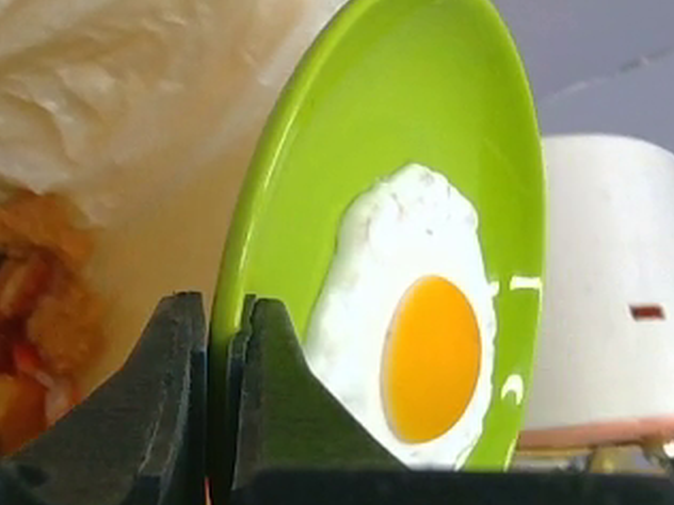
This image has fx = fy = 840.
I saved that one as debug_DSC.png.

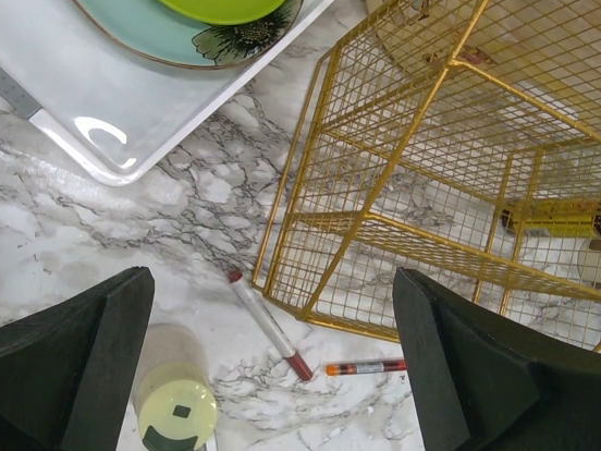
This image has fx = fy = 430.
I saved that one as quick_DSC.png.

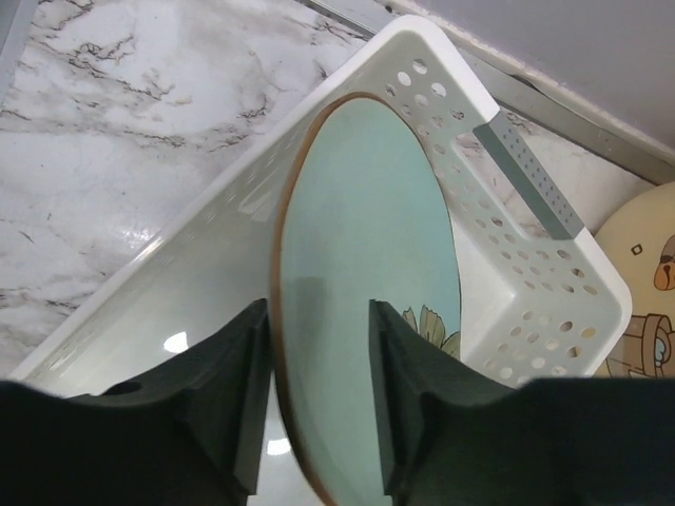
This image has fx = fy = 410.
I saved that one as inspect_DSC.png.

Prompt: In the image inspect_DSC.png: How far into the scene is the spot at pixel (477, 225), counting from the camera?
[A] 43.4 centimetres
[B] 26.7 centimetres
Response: B

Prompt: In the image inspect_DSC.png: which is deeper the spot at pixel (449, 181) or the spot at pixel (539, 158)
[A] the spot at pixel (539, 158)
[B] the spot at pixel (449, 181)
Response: A

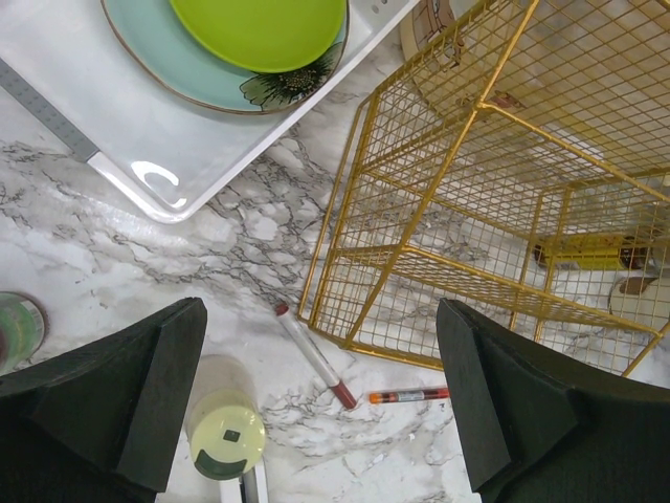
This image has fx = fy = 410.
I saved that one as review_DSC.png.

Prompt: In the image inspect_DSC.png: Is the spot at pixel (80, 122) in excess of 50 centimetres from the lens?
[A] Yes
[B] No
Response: B

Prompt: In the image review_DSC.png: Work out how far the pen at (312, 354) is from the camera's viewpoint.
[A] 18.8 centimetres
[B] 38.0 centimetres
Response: B

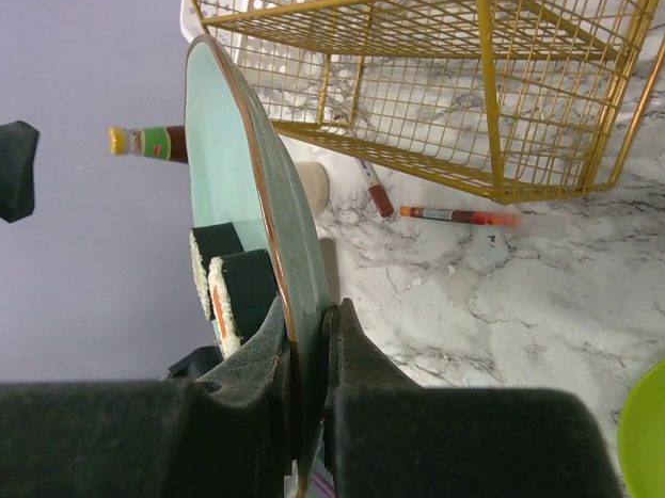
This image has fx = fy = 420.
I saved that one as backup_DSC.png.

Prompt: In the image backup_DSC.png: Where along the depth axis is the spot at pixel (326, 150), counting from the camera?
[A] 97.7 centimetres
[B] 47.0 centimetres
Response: B

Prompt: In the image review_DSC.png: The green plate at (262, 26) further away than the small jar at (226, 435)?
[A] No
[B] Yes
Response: B

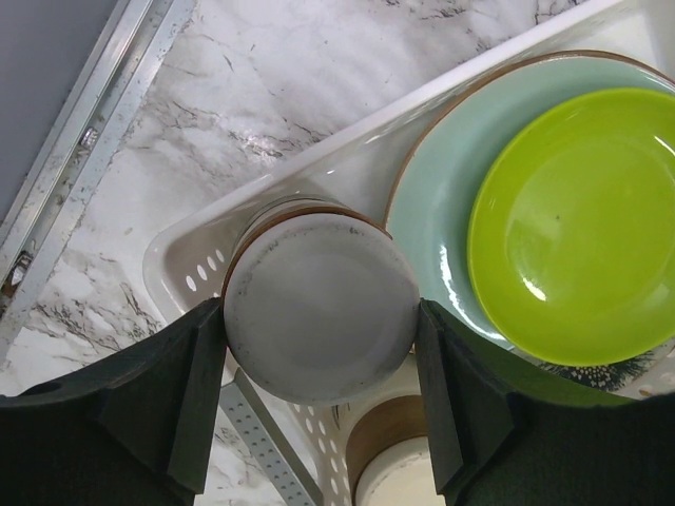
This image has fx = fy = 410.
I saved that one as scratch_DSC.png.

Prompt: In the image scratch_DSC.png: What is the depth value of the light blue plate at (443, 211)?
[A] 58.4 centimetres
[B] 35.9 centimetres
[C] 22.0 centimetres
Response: C

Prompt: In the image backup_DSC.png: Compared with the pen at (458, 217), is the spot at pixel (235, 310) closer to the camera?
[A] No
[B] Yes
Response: B

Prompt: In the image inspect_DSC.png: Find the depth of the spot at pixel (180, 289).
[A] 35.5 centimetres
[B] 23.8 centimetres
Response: B

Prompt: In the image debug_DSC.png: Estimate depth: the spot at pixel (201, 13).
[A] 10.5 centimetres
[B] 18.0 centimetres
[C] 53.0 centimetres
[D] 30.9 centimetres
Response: D

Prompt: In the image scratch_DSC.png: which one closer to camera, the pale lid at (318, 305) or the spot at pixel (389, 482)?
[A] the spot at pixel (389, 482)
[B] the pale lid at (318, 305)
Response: B

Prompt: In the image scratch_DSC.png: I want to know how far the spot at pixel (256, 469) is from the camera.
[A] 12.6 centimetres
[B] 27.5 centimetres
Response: B

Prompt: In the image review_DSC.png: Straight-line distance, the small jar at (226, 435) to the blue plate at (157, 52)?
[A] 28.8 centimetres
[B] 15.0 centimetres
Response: A

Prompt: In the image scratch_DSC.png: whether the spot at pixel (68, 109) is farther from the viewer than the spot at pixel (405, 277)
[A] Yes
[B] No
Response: A

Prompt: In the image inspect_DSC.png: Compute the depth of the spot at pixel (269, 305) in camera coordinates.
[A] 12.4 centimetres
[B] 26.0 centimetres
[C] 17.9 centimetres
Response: A

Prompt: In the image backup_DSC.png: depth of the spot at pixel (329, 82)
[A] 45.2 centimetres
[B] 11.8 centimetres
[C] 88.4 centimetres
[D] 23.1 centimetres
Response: A

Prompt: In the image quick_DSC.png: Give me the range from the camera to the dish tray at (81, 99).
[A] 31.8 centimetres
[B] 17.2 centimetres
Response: A

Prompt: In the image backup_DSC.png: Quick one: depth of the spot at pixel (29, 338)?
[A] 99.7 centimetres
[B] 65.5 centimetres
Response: B

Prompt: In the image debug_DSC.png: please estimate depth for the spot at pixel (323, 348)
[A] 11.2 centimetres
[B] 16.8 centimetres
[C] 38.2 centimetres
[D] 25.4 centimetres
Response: B

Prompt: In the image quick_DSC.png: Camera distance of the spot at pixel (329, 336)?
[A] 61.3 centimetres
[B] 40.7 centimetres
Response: B

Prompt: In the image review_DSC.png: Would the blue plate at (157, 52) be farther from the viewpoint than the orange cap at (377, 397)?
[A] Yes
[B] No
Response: B

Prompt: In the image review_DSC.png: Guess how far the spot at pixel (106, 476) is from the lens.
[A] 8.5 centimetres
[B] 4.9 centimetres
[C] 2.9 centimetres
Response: A

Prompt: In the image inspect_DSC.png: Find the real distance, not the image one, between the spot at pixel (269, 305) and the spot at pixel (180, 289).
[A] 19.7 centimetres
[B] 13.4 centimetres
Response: B

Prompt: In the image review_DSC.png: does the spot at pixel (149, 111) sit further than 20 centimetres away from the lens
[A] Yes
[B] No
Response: A

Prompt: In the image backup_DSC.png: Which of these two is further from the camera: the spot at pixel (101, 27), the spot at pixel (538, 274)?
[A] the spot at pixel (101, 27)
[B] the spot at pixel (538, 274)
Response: A

